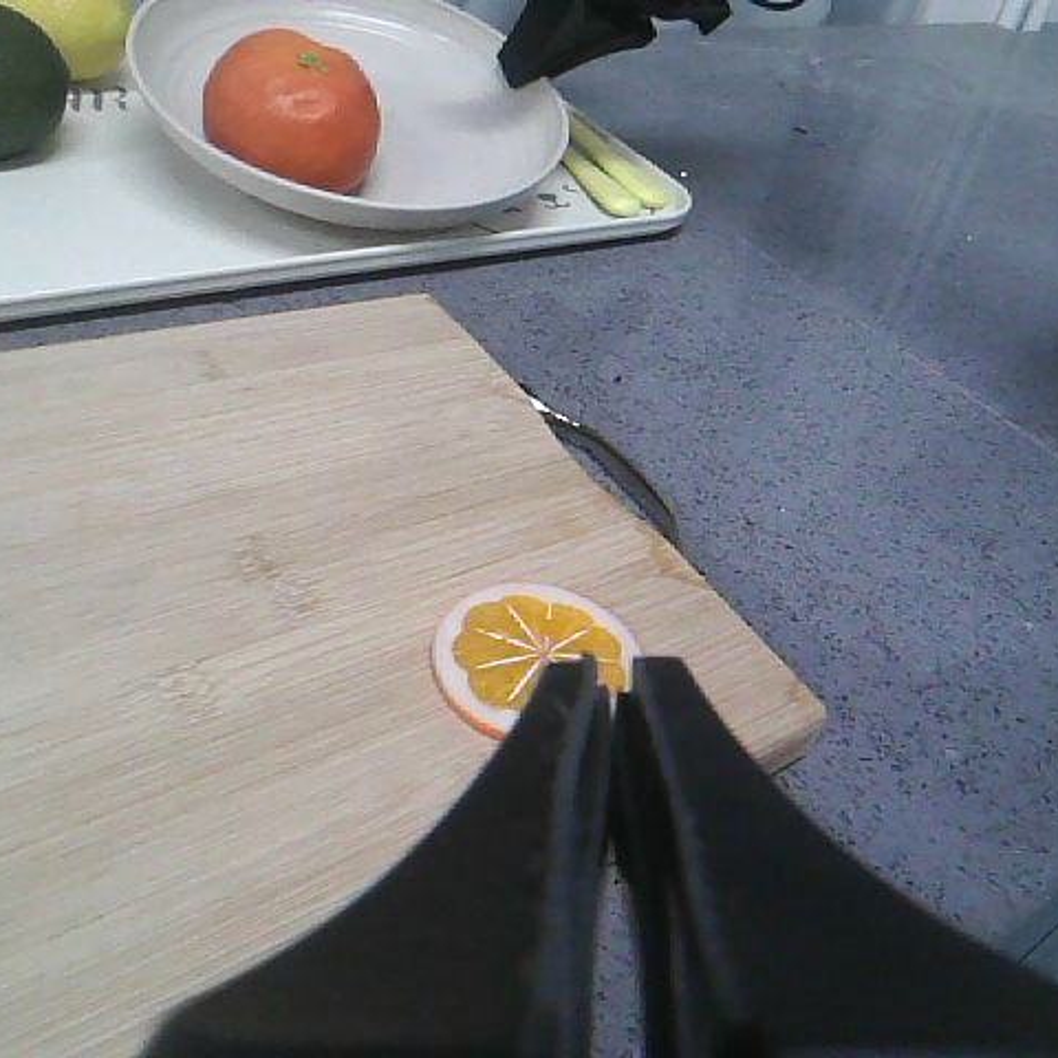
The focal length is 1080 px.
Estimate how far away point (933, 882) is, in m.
0.29
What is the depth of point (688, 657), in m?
0.31
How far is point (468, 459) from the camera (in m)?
0.36
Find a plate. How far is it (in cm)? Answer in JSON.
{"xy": [470, 142], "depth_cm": 57.8}
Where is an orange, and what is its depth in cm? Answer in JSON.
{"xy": [289, 100], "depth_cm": 45.7}
